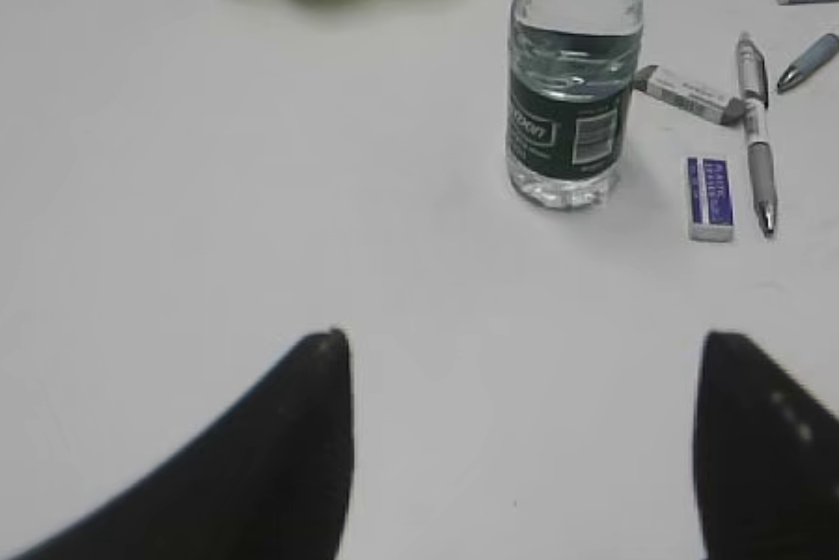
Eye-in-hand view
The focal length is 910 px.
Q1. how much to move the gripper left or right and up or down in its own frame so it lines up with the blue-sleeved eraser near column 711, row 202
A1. right by 9.7 centimetres, down by 10.8 centimetres

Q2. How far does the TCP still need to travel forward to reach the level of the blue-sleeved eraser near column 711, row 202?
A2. roughly 30.9 centimetres

